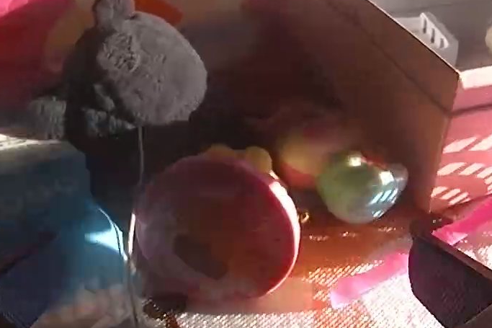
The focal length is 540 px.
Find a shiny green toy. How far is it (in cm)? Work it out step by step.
Position in the image: (356, 187)
Edges: (317, 175), (395, 202)
Size in pixels = √((395 - 317)² + (202 - 175)²) = 83 px
Physical size ≈ 3.3 cm
Distance from the camera = focal length × physical size / size in pixels = 540 × 3.3 / 83 = 21.5 cm
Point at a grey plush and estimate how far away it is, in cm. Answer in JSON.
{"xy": [126, 72], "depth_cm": 20.3}
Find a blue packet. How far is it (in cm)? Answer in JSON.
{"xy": [11, 202], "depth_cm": 16.8}
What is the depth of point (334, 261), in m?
0.200
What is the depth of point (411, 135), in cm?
21.6
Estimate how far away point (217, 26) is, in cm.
36.9
